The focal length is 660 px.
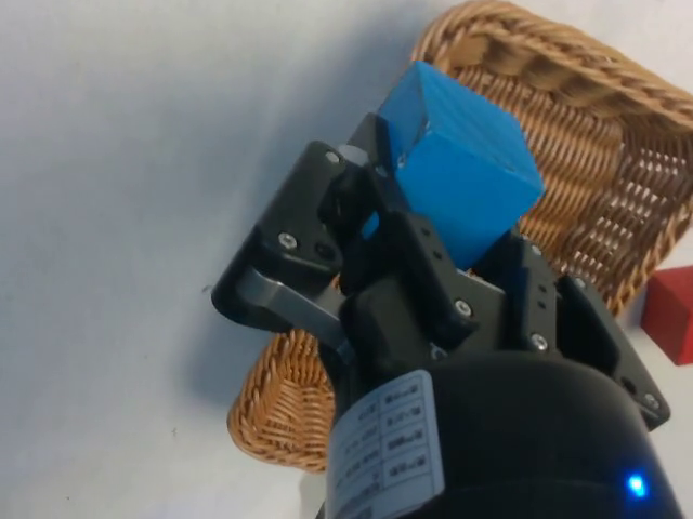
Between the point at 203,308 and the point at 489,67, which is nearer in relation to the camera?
the point at 489,67

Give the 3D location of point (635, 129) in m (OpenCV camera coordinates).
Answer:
(0.163, -0.081, 0.377)

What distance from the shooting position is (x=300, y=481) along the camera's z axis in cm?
52.1

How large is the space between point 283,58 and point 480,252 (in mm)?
187

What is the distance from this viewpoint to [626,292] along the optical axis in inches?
15.30

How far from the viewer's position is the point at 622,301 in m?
0.393

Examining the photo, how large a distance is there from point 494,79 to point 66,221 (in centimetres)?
25.0

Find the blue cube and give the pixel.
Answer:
(460,162)

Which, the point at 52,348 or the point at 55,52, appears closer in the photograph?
the point at 55,52

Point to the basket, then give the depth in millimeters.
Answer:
(585, 141), 386 millimeters

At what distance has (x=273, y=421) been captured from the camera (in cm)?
42.0

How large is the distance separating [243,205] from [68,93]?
0.353 feet

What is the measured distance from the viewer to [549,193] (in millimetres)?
401

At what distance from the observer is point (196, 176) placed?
37.3cm

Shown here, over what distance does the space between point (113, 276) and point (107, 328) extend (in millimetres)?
39

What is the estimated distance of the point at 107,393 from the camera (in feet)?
1.456

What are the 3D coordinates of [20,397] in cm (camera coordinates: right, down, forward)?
(-21.4, 8.3, 43.3)

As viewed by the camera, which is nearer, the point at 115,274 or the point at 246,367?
the point at 115,274

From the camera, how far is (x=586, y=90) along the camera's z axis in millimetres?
344
